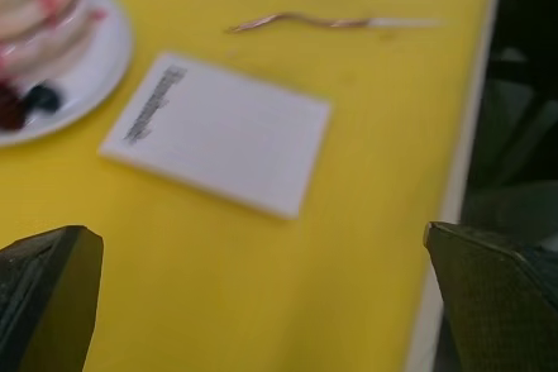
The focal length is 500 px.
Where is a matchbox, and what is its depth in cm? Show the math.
Pixel: (218, 129)
Endpoints: (130, 101), (314, 163)
Size in pixels = √((314 − 130)² + (163 − 101)²) = 194 px
Physical size ≈ 8.7 cm
Depth = focal length × physical size / size in pixels = 500 × 8.7 / 194 = 22.4 cm
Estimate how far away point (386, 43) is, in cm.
28.5
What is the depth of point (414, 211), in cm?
22.0
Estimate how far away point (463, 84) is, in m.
0.274
